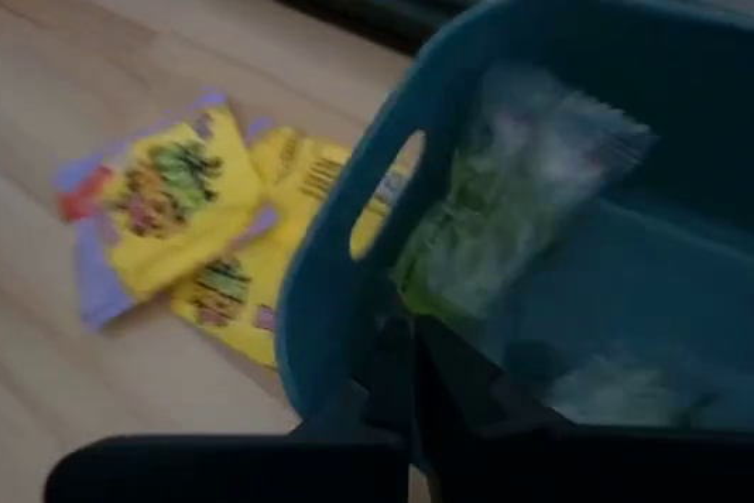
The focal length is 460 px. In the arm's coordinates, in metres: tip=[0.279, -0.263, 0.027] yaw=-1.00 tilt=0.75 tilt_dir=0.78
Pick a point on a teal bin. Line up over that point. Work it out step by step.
Teal bin: at (669, 274)
Where the gripper would land: (411, 355)
Error right in the image ≈ 0.073 m
Error up in the image ≈ 0.020 m
Image right, in the arm's axes = (cos(yaw), sin(yaw)) = (cos(-1.00), sin(-1.00)) = (0.540, -0.841)
Image up, in the arm's axes = (-sin(yaw), cos(yaw)) = (0.841, 0.540)
Move = error right × image right + error up × image up = 0.073 × (0.540, -0.841) + 0.020 × (0.841, 0.540) = (0.056, -0.051) m
Goal = tip + move = (0.279, -0.263) + (0.056, -0.051) = (0.335, -0.314) m
Length of the move = √(0.056² + (-0.051)²) = 0.076 m
Lined up already (within 0.02 m)? 0.076 ≥ 0.02, so no
